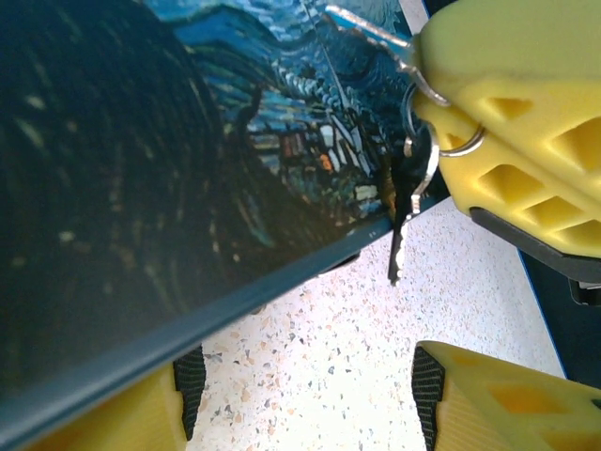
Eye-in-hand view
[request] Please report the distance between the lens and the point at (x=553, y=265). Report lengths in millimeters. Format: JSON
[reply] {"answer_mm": 88}
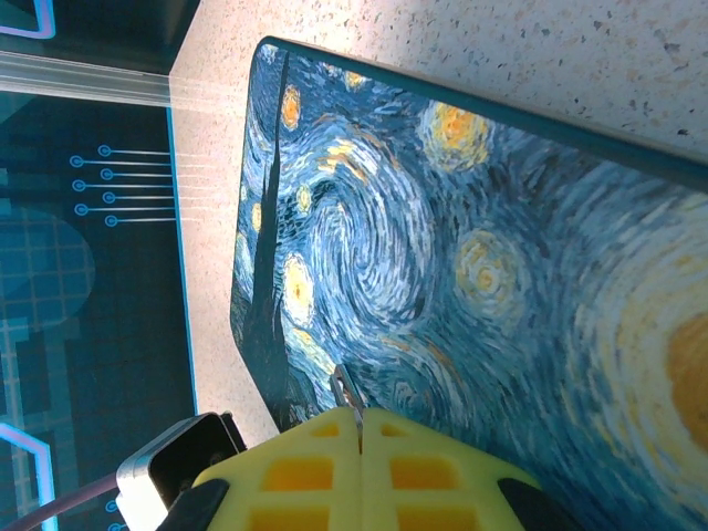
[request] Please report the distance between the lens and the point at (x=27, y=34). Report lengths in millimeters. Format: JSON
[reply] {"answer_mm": 556}
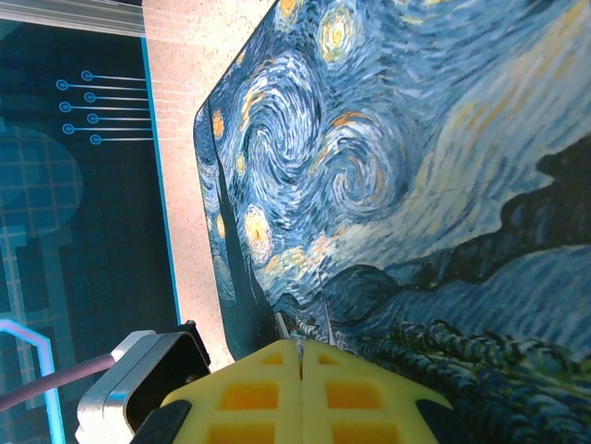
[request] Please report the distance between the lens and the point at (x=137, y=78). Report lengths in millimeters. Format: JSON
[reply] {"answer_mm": 664}
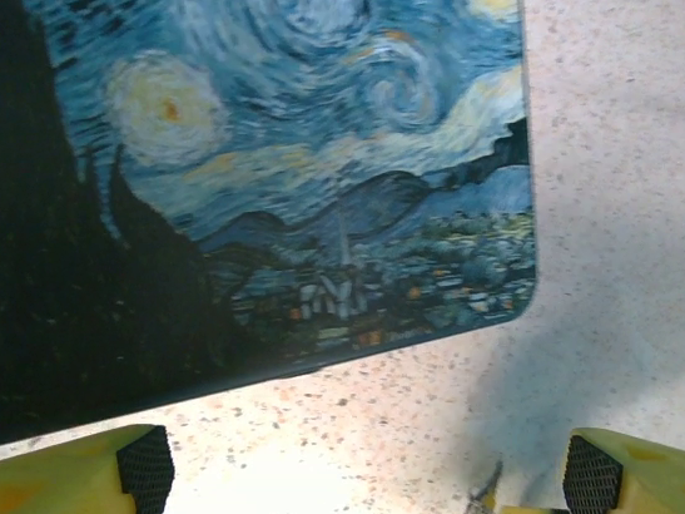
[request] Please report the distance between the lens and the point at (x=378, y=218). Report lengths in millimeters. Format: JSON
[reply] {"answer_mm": 127}
